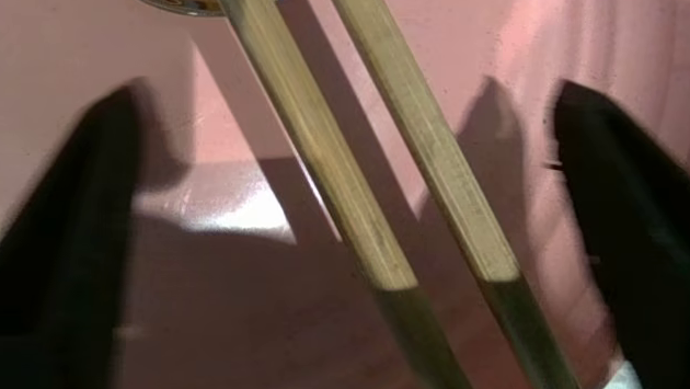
Prompt: Would the spot at pixel (192,20) be more than 5.9 cm from the camera in this shot?
Response: yes

Prompt: Range to the spot at pixel (423,219)?
Response: about 14.0 cm

Prompt: How far does the camera sit from the spot at pixel (151,59)?
Response: about 13.1 cm

